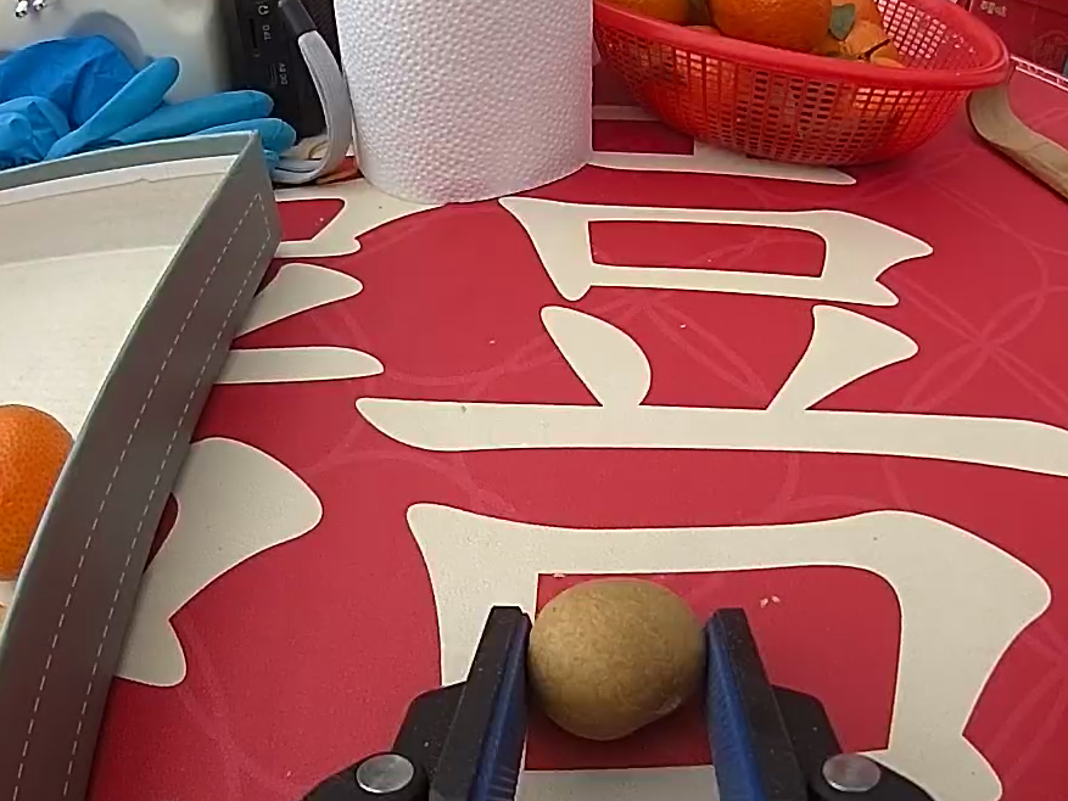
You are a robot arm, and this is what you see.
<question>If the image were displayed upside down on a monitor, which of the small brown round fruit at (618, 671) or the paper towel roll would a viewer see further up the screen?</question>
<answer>the small brown round fruit</answer>
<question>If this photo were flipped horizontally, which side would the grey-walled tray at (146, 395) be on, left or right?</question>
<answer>right</answer>
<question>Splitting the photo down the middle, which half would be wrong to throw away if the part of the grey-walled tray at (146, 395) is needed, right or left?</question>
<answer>left</answer>
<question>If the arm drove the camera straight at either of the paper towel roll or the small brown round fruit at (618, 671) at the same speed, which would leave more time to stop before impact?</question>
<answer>the paper towel roll</answer>
